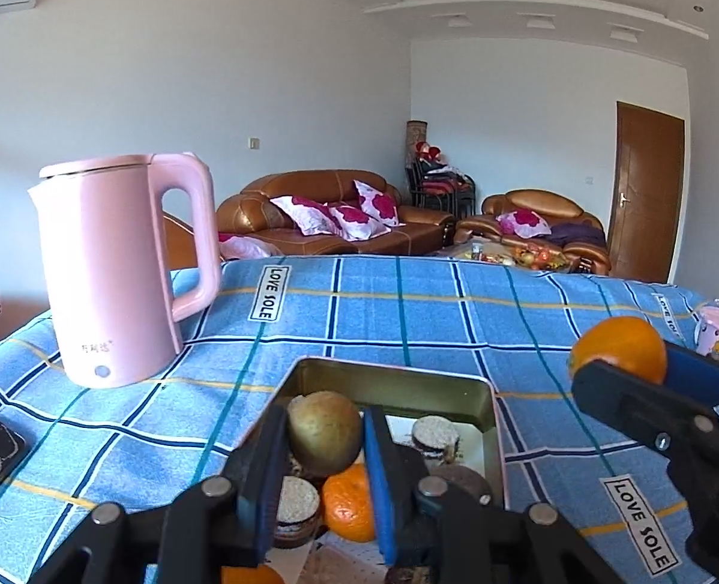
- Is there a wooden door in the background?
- Yes, there is a brown wooden door at the back of the room.
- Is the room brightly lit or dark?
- The room is brightly lit.
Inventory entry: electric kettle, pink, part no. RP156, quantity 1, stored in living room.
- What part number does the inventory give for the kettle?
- The kettle's part number is RP156.
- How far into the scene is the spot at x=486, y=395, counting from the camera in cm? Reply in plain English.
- 25.0cm, roughly.
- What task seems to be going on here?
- Moving fruit with a gripper
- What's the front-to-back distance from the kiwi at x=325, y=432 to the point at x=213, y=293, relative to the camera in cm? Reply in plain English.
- Depth difference is 24.7cm.
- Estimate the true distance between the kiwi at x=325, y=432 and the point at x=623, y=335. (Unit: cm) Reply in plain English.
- approx 10.5cm
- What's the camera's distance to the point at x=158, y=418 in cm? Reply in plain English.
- Approximately 25.2cm.
